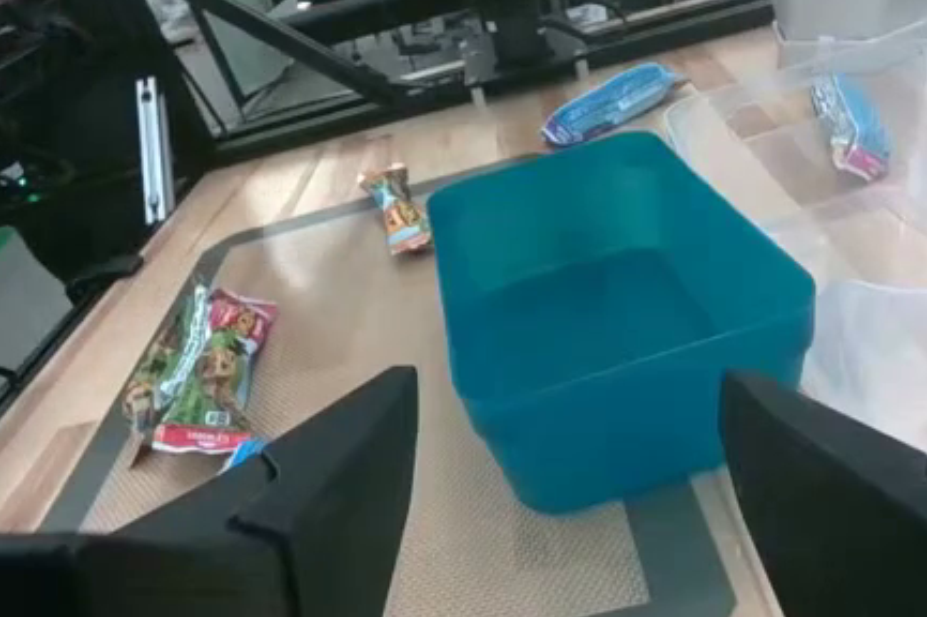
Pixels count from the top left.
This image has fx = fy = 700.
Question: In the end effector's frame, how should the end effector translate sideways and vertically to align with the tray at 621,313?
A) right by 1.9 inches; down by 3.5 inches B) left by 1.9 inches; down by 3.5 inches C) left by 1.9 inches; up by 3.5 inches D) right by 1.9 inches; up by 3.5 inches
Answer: A

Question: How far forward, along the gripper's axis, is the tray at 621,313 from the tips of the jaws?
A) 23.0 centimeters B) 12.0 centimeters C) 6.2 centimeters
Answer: A

